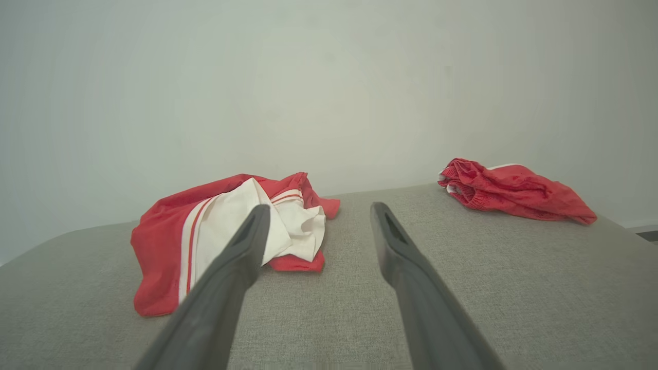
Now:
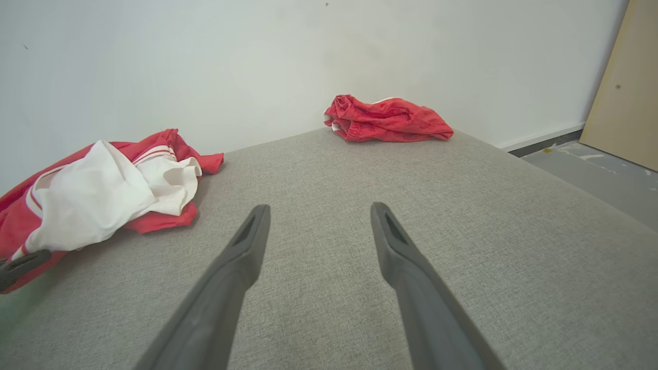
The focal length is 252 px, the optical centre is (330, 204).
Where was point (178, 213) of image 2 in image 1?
[311, 259]
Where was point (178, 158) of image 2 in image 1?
[304, 201]
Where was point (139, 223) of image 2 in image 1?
[277, 262]
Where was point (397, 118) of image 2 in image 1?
[530, 193]
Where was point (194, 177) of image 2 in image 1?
[322, 225]
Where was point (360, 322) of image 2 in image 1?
out of view
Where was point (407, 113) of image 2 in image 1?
[543, 190]
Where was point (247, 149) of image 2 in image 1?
[357, 197]
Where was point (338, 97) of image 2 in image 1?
[459, 161]
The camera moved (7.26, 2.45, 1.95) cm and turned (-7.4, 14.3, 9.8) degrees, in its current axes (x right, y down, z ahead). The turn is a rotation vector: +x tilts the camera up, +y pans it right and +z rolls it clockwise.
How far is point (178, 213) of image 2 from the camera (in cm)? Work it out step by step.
Match in image 1: (311, 259)
Lens distortion: small
Without the rotation = (311, 259) rotated by (7.4, -14.3, -9.8) degrees = (254, 235)
Parallax in x = 254 - 178 = 76 px
Pixels from centre = 254 - 330 = -76 px
Depth = (focal length * move right - pixels from centre * move ahead) / parallax = (252 * 7.26 - (-76) * 1.95) / 76 = (1829.52 - (-148.2)) / 76 = 1977.72 / 76 = 26.0 cm
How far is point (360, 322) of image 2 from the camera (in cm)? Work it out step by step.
Match in image 1: out of view, so can't triangulate
Depth: about 16.8 cm
